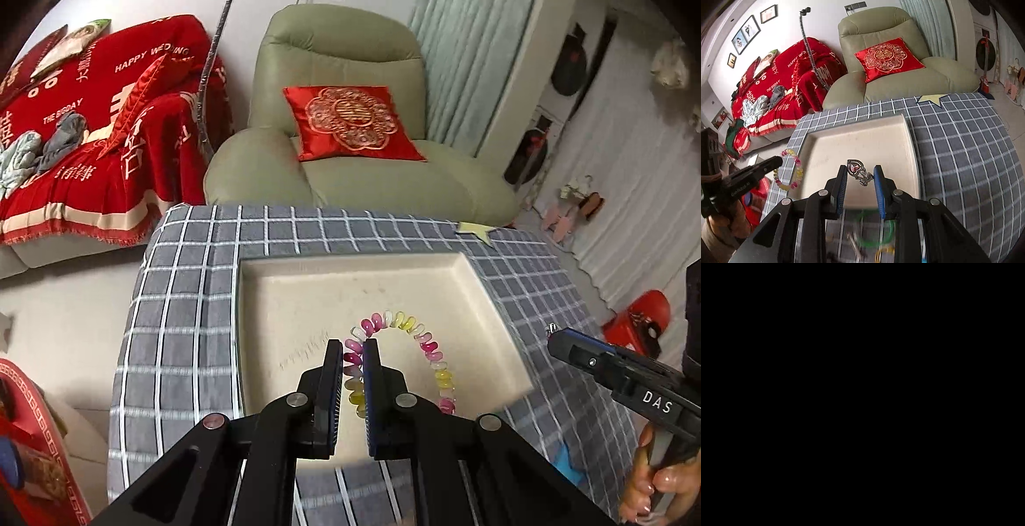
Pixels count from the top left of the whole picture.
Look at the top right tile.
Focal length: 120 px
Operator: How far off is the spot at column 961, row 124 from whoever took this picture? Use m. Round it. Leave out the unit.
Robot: 0.24
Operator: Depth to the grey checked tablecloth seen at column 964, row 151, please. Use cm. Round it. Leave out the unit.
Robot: 20
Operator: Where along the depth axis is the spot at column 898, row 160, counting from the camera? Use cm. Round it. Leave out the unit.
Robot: 25
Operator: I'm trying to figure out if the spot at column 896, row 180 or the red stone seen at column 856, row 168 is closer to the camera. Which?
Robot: red stone seen at column 856, row 168
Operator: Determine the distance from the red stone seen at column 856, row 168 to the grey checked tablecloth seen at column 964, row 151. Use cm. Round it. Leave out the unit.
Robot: 25
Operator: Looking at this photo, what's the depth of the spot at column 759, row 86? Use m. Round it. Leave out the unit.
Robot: 1.27
